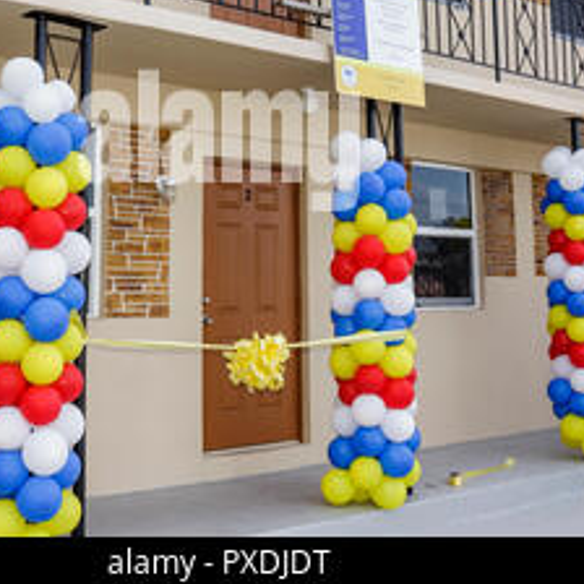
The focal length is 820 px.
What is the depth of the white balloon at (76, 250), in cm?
406.2
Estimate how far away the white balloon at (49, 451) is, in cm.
377.3
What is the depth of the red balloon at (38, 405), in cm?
379.2
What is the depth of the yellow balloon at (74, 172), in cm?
408.2
